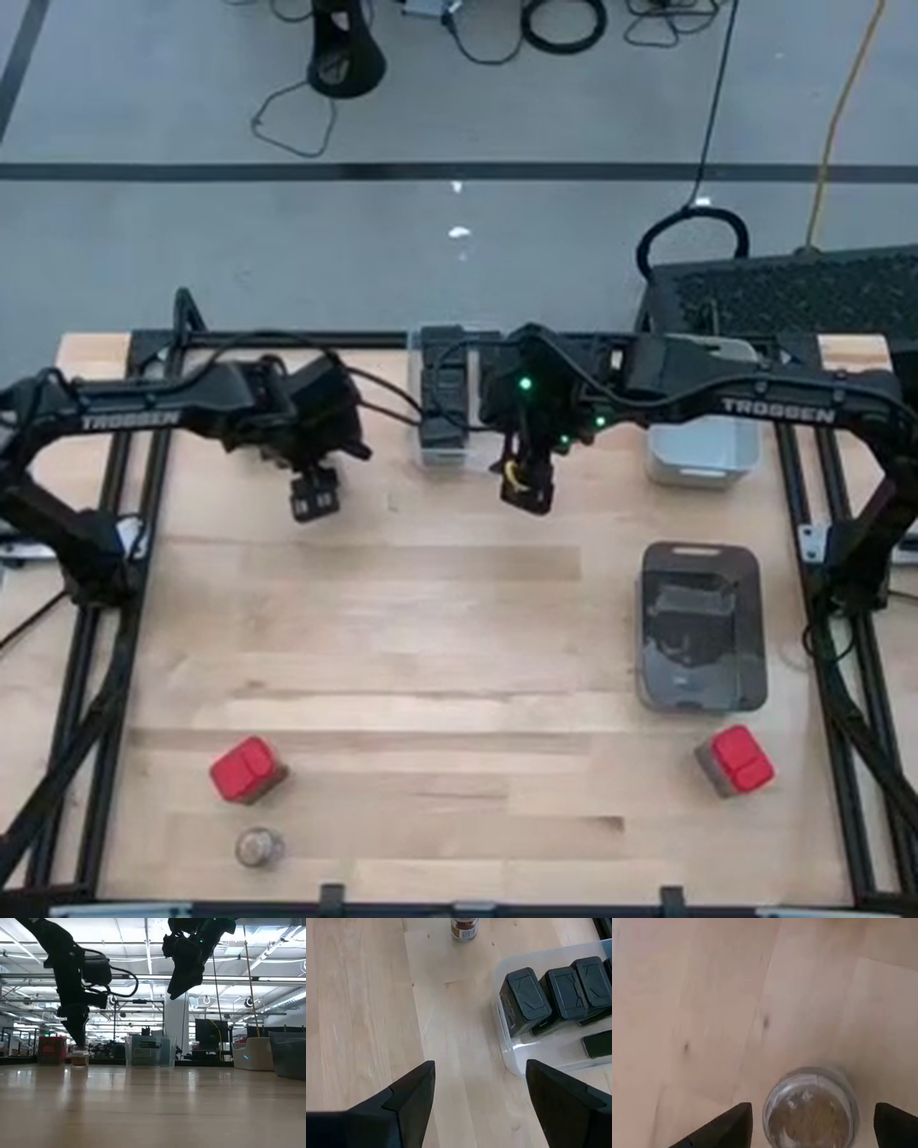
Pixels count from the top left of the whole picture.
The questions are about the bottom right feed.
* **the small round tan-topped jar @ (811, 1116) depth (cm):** 11.3
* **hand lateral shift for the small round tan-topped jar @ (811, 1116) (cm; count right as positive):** -0.1
